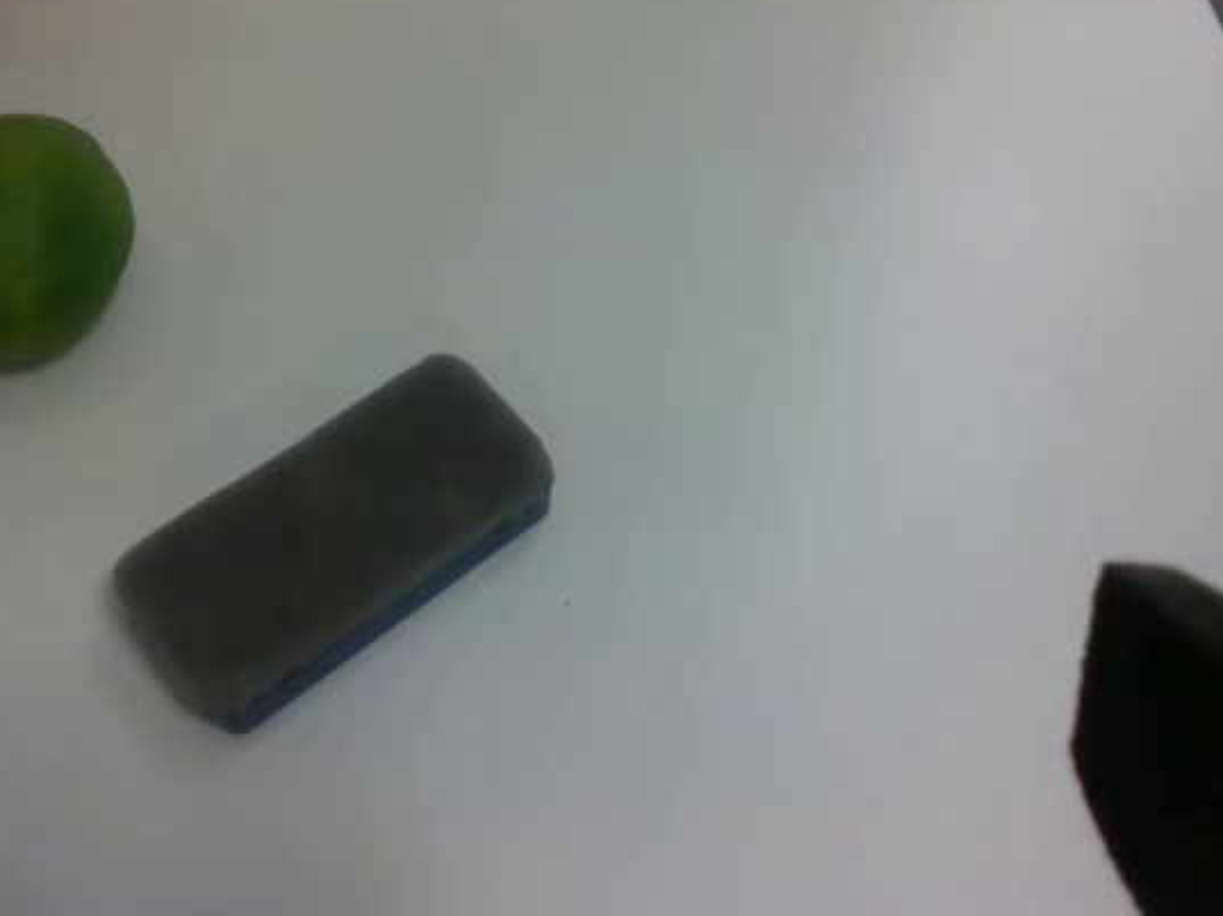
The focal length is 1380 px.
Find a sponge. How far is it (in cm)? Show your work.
Pixel: (335, 536)
Edges: (276, 458), (395, 622)
Span in the image = sqrt((395 - 276)^2 + (622 - 458)^2) = 203 px
Real span: about 4.6 cm
Depth = focal length * real span / span in the image = 1380 * 4.6 / 203 = 31.3 cm
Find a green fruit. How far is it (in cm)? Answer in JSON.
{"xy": [5, 238], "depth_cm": 31.3}
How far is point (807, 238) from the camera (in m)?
0.385
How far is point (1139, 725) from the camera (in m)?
0.106
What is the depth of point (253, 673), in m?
0.298
